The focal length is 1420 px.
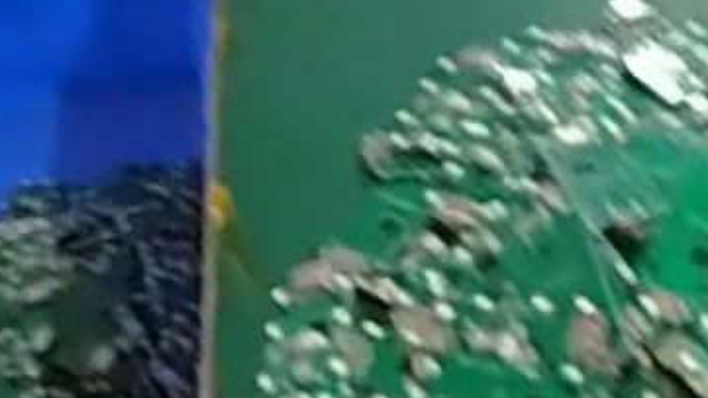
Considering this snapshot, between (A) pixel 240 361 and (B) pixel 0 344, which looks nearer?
(A) pixel 240 361

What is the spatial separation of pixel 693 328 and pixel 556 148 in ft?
0.32

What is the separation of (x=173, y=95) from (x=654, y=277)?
0.76 meters

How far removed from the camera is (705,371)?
455 millimetres

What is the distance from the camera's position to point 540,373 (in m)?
0.46

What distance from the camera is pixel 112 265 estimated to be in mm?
977

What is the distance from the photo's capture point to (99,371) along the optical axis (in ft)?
3.05

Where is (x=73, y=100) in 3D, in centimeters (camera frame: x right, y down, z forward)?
(-22.4, -7.9, 117.9)

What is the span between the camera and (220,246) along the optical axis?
545 mm

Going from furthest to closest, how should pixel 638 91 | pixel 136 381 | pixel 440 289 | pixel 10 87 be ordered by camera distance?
pixel 10 87 → pixel 136 381 → pixel 638 91 → pixel 440 289

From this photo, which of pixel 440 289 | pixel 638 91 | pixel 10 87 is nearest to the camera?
pixel 440 289

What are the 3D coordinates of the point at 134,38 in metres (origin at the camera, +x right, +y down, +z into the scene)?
(-0.169, -0.124, 1.131)

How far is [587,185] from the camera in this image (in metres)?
0.50

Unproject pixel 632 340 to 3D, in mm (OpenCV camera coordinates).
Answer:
(92, 47, 464)

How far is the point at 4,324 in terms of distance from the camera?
933mm

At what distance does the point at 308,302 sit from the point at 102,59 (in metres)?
0.68

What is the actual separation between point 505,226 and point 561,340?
0.216 feet

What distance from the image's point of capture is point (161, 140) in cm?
122.7

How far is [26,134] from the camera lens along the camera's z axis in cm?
120.7

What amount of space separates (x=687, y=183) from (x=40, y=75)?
752 mm

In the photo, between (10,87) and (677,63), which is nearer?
(677,63)

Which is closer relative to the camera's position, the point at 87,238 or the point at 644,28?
the point at 644,28

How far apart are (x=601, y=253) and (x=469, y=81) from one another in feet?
0.41
